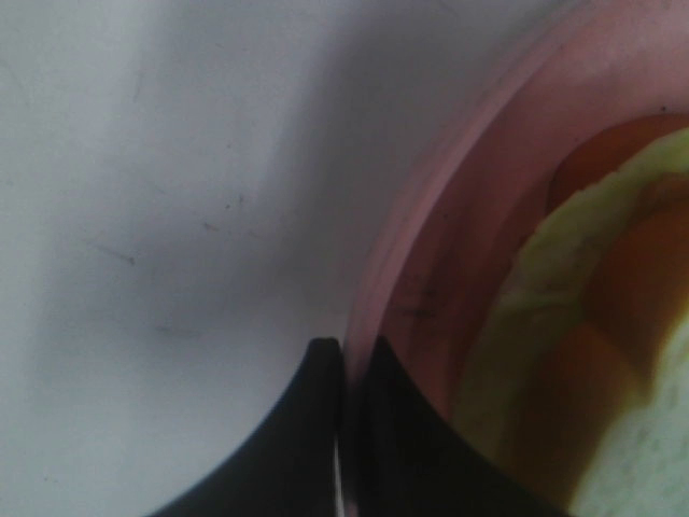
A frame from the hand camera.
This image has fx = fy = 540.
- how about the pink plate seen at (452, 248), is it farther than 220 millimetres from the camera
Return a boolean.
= false
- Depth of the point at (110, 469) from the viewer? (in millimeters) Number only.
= 150
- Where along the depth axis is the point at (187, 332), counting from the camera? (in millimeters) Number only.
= 147
